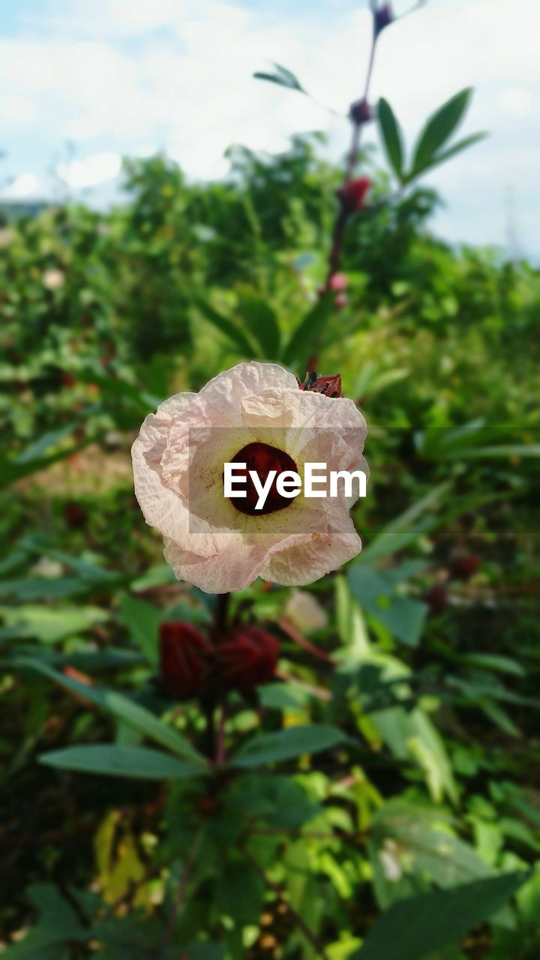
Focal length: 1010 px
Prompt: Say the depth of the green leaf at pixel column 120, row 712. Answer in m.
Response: About 0.335 meters from the camera.

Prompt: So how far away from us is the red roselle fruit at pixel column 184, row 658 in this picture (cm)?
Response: 38.6 centimeters from the camera.

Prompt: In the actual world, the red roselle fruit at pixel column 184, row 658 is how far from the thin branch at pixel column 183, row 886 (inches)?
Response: I get 3.9 inches.

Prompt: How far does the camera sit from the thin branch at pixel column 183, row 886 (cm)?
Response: Roughly 40.7 centimeters from the viewpoint.

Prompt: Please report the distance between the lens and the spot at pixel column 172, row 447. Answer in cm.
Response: 16.0 centimeters or so.

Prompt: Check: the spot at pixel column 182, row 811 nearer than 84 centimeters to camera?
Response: Yes.

